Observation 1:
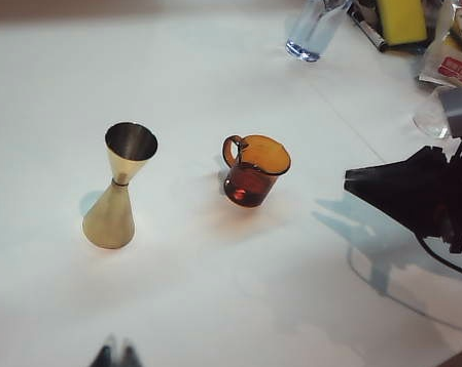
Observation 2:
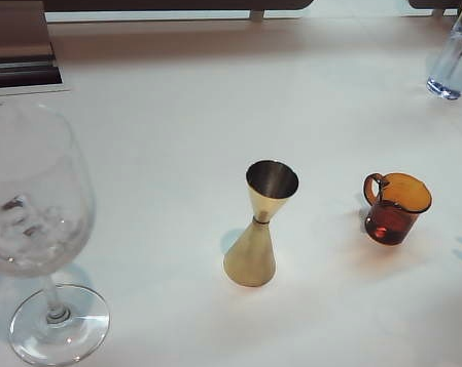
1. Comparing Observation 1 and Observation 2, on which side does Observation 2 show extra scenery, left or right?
left
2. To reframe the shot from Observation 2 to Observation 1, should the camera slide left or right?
right
